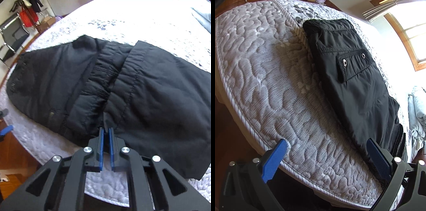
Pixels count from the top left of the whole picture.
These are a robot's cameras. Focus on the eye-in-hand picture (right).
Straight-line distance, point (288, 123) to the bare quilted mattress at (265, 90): 6 cm.
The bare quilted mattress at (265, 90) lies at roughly 12 cm from the camera.
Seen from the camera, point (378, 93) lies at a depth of 24 cm.
